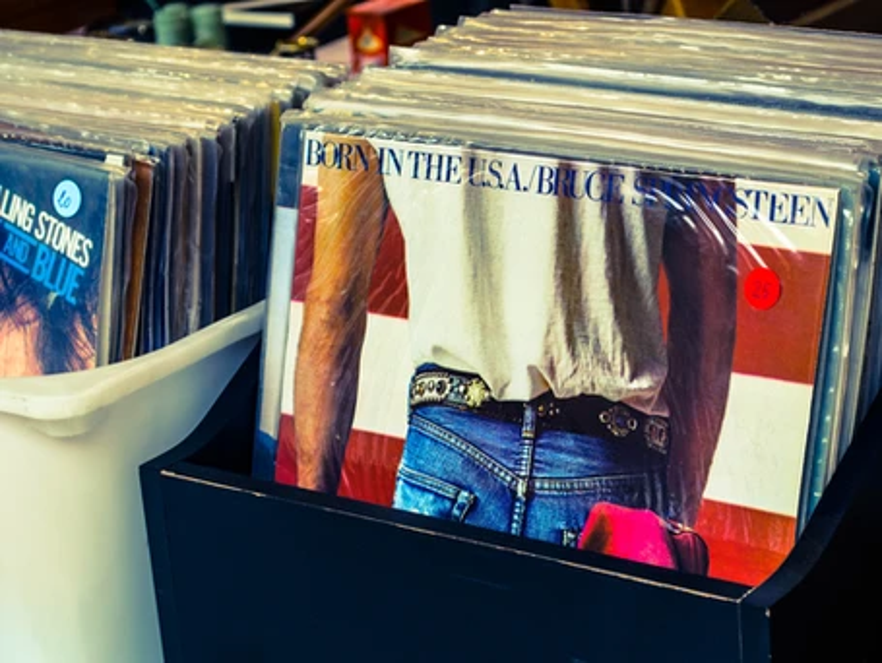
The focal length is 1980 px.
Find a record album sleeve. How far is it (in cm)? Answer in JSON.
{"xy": [551, 338], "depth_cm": 110.0}
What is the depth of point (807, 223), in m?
1.04
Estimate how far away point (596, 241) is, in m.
1.08
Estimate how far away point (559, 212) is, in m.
1.09
